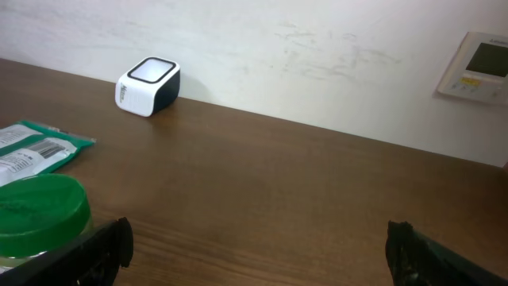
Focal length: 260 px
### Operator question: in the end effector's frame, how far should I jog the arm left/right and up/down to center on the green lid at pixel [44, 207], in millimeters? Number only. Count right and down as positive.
[-156, 54]

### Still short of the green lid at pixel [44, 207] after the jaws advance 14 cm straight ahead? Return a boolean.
False

